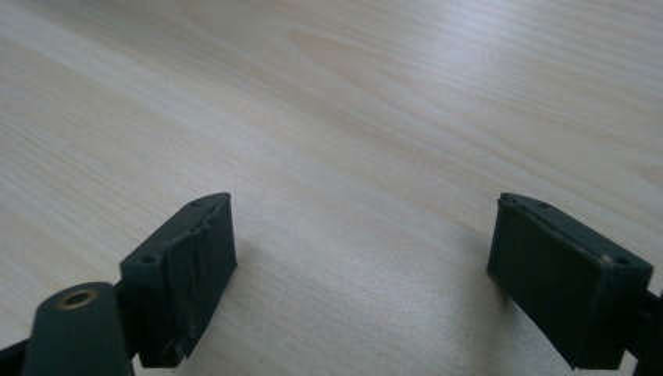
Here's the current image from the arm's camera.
camera depth of point (64, 285) = 100 millimetres
3D distance between point (71, 47) and point (64, 285) = 111 millimetres
proximity winner point (493, 276) vs point (71, 47) = point (493, 276)
which nearer point (380, 204) vs point (215, 263) = point (215, 263)
depth reading for point (283, 246) = 106 millimetres
